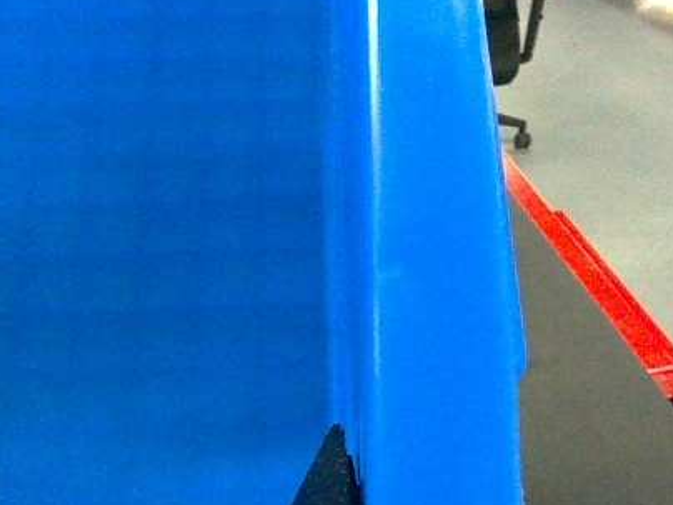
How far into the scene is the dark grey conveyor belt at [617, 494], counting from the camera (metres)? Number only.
0.411
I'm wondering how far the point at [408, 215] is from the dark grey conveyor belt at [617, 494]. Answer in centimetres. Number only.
40.9
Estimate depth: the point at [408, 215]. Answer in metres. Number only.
0.073
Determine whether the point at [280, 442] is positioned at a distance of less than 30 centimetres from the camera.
Yep
